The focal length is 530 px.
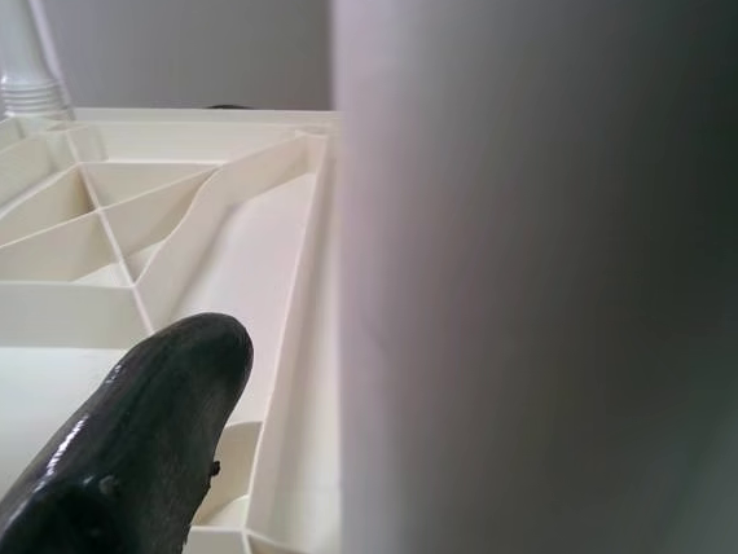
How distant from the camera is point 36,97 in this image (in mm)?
450

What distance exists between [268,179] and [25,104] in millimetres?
237

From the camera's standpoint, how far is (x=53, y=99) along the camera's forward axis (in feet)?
1.492

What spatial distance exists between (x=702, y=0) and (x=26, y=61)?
20.45 inches

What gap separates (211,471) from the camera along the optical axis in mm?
93

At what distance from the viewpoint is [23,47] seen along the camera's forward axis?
0.450m

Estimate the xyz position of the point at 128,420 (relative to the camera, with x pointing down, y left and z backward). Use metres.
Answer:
(0.018, 0.030, -0.064)

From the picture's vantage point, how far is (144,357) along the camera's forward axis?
0.090 metres

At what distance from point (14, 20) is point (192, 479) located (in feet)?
1.716

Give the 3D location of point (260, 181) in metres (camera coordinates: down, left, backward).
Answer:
(-0.074, 0.085, -0.410)

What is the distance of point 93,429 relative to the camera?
0.208 feet

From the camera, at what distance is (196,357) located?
0.248ft

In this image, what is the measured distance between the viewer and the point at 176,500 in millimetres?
72

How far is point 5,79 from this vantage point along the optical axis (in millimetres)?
453

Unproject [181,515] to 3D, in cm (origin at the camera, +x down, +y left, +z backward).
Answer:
(3.5, 2.7, -7.5)
